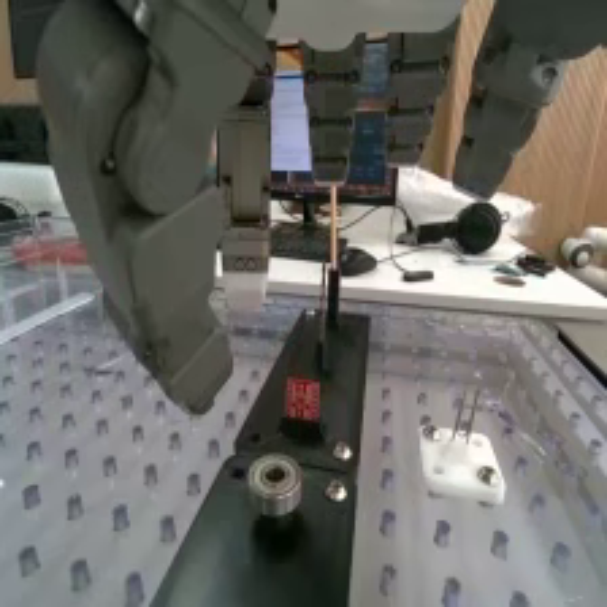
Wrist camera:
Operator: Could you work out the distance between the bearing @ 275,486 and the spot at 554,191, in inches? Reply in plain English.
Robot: The real-world distance between the bearing @ 275,486 and the spot at 554,191 is approximately 102.7in.
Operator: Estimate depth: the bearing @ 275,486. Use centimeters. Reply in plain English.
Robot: From the viewpoint of this photo, the bearing @ 275,486 is 15.4cm away.
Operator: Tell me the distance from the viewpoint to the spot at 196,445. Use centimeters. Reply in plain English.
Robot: The spot at 196,445 lies at roughly 21.1cm from the camera.
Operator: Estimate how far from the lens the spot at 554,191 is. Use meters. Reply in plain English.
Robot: The spot at 554,191 has a depth from the camera of 2.214m.
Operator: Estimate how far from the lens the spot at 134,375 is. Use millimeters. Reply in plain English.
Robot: From where the picture was taken, the spot at 134,375 is about 274mm away.
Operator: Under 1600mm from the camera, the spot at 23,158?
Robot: yes
